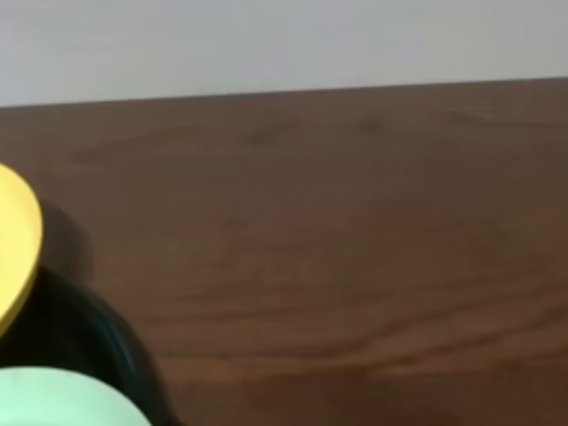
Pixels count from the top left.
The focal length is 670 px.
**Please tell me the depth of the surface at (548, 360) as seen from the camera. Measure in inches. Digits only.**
13.0

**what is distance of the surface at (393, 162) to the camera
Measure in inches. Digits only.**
19.7

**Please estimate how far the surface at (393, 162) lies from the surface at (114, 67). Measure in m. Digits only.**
0.269

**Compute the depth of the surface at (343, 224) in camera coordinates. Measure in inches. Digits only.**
17.1

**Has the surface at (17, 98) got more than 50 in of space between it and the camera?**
No

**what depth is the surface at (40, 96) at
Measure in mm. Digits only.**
608

